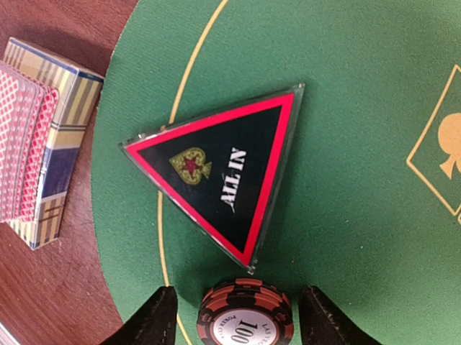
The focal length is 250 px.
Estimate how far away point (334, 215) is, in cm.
8.7
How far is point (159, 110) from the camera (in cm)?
8.9
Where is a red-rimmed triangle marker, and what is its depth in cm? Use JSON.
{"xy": [217, 163], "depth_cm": 7.9}
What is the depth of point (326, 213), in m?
0.09
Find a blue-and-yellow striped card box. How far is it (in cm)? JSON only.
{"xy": [77, 84], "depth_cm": 7.7}
